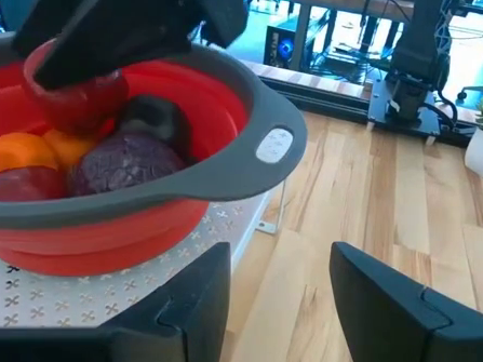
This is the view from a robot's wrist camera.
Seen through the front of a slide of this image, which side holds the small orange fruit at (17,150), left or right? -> left
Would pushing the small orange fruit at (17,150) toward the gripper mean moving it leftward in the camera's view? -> no
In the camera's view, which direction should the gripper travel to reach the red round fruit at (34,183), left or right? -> left
